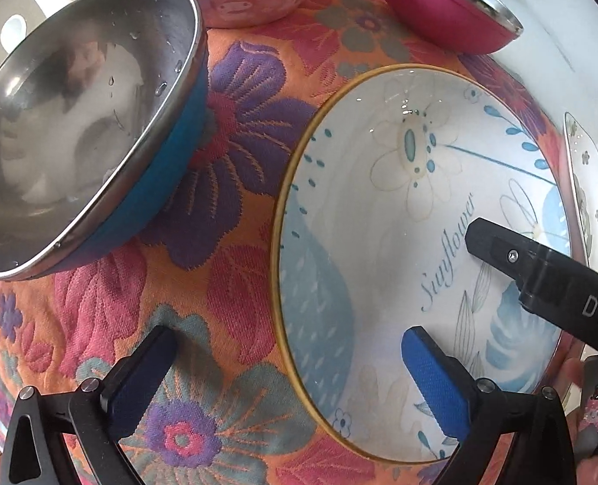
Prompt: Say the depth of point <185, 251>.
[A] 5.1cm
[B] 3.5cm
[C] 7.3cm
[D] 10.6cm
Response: [D]

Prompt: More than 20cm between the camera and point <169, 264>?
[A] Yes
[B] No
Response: [B]

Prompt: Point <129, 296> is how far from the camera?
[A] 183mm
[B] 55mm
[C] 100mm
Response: [C]

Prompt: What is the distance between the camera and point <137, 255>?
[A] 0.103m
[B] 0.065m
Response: [A]

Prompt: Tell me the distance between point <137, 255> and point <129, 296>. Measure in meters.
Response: 0.019m

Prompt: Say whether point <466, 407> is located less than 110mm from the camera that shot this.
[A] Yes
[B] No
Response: [A]

